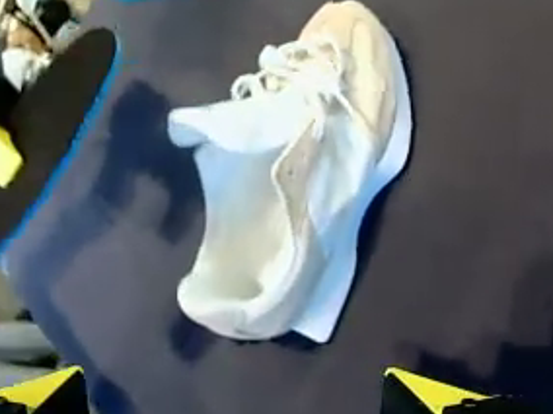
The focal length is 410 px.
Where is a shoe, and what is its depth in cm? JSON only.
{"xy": [294, 187], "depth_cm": 24.3}
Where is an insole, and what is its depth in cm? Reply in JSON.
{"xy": [43, 131], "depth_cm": 21.7}
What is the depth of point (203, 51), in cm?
49.6
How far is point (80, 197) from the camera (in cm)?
65.4
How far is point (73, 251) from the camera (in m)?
0.643
